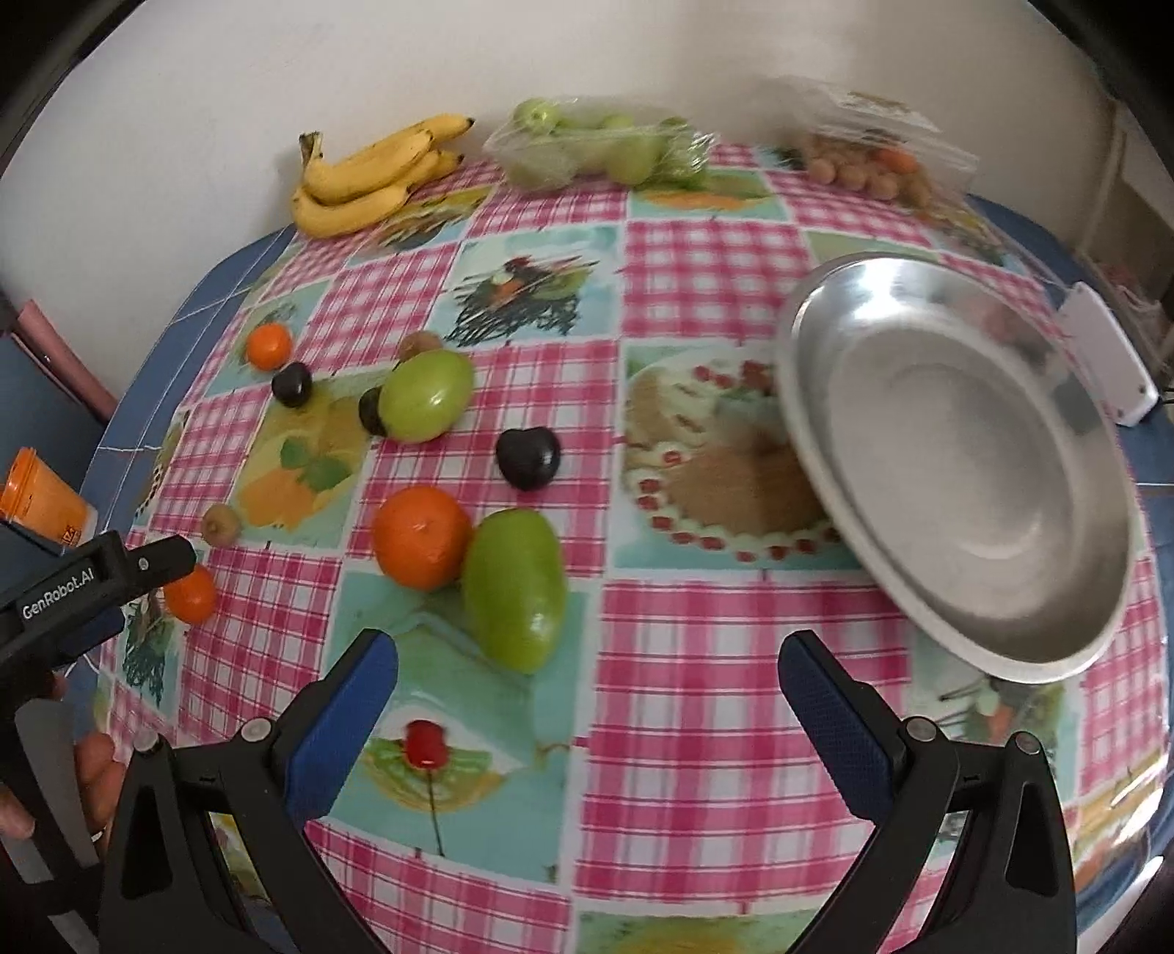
<question>Which side of the metal bowl at 960,455 is the green mango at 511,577 on in the image, left or right?</question>
<answer>left</answer>
<question>The gripper's maximum opening is 4.8 centimetres. Is the green mango narrow enough to go between the fingers? Write 1 for yes and 0 for no.</question>
<answer>1</answer>
